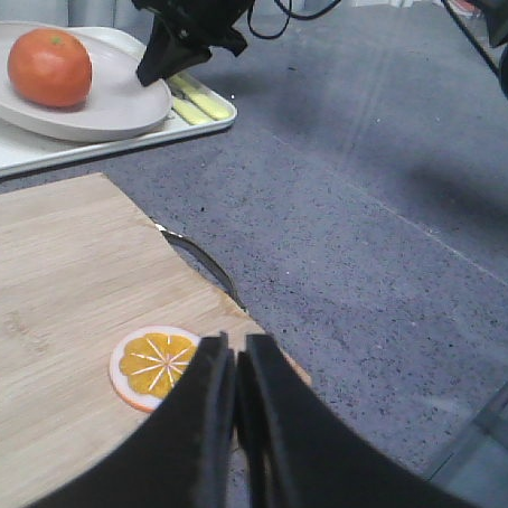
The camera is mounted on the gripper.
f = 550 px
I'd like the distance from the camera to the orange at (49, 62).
The camera is 47.9 centimetres from the orange at (49, 62).

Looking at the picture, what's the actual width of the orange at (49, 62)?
The orange at (49, 62): about 7.2 centimetres.

